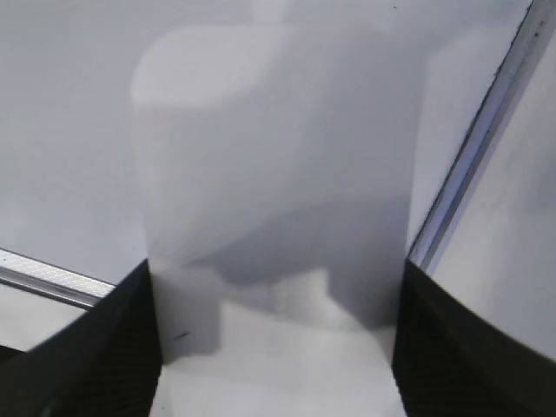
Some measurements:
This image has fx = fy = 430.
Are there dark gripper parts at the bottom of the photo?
Yes, on both sides
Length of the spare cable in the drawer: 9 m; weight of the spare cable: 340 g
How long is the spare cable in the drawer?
The spare cable in the drawer is 9 m long.
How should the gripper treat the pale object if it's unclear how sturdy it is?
Grip it gently and steadily
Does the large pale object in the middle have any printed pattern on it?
No, it looks plain
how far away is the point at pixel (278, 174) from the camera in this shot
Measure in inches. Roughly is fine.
4 inches
